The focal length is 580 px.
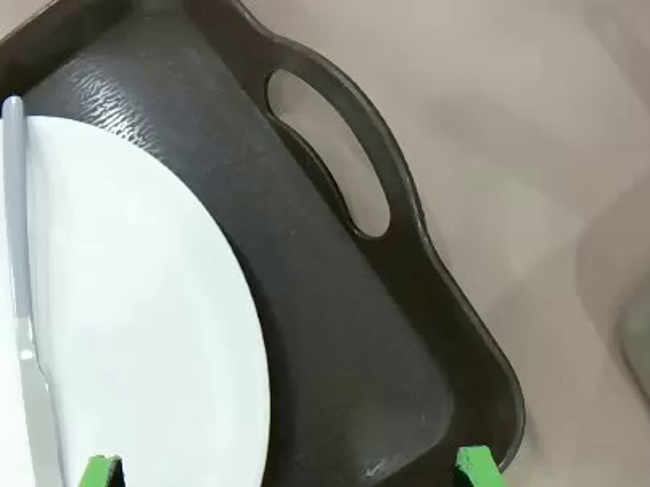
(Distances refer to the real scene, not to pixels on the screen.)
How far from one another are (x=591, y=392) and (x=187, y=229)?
0.182 metres

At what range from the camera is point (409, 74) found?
0.262 m

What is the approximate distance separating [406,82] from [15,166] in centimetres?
18.0

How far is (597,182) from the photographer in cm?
24.8

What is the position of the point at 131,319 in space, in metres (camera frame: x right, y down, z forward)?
(-0.078, 0.030, 0.226)

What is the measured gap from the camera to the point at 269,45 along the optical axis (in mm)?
239

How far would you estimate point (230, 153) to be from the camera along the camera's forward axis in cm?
25.5

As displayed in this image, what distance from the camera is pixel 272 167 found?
253 millimetres

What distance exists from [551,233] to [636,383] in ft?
0.252

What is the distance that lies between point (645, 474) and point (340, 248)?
0.171m

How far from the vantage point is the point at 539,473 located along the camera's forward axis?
22.2 cm

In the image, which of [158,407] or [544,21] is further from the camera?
[544,21]

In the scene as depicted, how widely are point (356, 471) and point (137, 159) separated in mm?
157

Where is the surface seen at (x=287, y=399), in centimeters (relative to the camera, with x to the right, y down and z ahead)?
(-1.5, 6.3, 23.1)

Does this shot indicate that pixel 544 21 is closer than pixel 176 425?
No

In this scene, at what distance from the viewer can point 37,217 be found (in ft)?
0.769

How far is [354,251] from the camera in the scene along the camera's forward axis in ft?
0.796

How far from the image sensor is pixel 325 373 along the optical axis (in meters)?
0.233

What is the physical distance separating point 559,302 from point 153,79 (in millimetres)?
210

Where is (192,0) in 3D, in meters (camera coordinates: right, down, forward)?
(-0.062, -0.119, 0.263)

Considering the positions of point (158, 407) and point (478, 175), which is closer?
point (158, 407)
